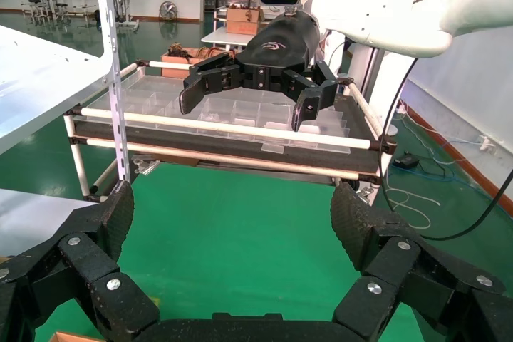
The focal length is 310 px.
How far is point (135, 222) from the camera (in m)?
0.652
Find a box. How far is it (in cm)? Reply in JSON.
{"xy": [244, 19], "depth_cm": 331.4}
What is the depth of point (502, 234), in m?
1.843
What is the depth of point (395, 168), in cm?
239.8
